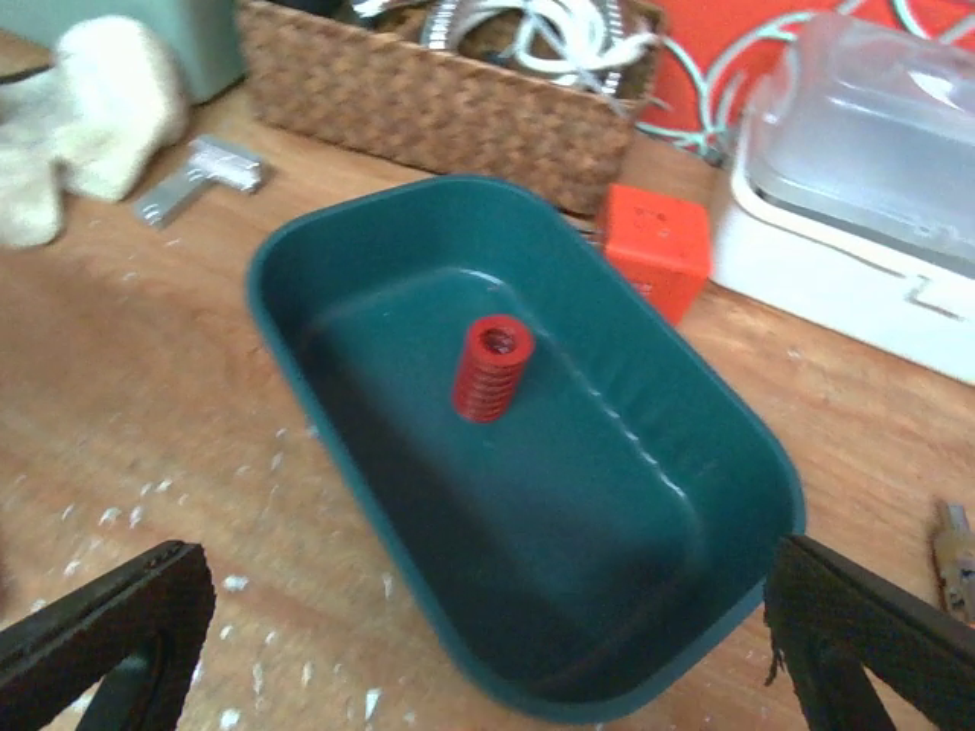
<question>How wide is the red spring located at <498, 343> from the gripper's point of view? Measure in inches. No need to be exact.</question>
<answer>1</answer>
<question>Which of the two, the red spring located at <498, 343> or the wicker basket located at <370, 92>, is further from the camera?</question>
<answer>wicker basket</answer>
